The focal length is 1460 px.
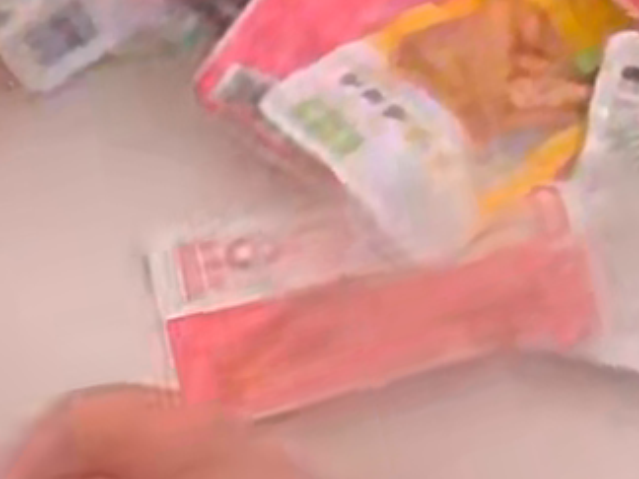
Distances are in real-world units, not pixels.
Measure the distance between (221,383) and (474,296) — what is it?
86 millimetres

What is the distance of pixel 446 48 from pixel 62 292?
158 mm

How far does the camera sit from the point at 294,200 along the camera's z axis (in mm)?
471

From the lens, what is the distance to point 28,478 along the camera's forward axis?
1.028ft

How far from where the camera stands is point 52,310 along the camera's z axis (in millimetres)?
453

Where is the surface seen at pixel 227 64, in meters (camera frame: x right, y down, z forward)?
(-0.032, -0.060, 0.497)

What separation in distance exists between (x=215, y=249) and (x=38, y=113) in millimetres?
87

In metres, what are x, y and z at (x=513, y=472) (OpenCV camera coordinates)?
(0.053, 0.064, 0.409)

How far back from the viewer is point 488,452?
0.411 meters

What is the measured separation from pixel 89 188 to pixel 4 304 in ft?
0.168

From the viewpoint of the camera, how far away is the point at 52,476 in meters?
0.314

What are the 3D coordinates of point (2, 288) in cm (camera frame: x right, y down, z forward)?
(-10.0, 1.6, 45.7)

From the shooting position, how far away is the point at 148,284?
1.508 ft

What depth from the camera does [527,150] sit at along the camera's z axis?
49.0 centimetres

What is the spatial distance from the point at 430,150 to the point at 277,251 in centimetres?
6.4

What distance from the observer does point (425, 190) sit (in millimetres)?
474

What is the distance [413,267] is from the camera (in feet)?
1.513

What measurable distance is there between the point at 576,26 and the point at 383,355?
155 mm
